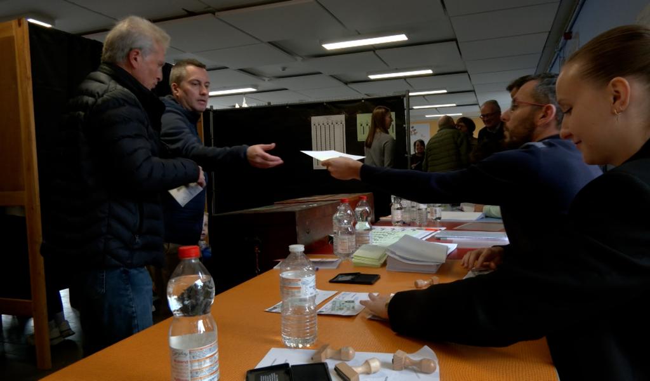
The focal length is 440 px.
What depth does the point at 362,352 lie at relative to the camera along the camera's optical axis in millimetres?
857

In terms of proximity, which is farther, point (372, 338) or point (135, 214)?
point (135, 214)

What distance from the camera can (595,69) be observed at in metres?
0.79

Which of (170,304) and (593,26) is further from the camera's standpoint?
(593,26)

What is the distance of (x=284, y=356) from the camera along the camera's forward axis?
856 mm

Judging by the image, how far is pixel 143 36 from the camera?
1527mm

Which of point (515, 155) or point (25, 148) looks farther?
point (25, 148)

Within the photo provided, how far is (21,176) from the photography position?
8.33 feet

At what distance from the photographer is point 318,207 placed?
2.01m

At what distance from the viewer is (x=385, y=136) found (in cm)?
374

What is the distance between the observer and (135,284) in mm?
1432

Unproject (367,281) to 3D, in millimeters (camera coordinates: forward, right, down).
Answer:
(1369, 133, 287)

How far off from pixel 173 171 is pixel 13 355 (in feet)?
7.12

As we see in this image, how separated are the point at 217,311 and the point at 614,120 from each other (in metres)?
0.99

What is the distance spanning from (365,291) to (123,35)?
118 cm

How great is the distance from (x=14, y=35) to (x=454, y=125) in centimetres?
431

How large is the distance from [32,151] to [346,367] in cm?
250

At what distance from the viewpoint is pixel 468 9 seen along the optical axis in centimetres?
439

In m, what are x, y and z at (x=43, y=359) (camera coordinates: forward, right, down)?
(2.50, -1.62, 0.97)

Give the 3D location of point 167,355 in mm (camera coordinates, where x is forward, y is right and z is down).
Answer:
(884, -320, 336)

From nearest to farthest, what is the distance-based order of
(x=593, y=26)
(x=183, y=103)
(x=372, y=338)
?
(x=372, y=338) < (x=183, y=103) < (x=593, y=26)

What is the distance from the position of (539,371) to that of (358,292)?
579 mm

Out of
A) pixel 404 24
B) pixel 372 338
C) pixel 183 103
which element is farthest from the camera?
pixel 404 24
